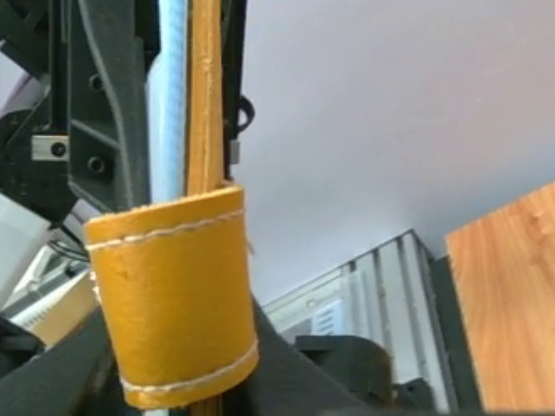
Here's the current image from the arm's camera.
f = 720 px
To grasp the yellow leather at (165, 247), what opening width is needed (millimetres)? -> 19
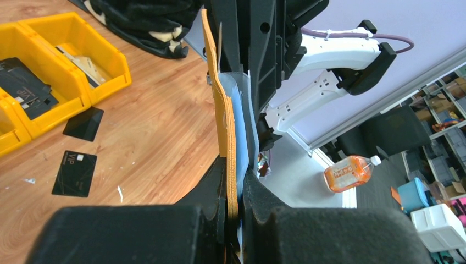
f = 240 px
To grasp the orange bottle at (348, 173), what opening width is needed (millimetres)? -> 103
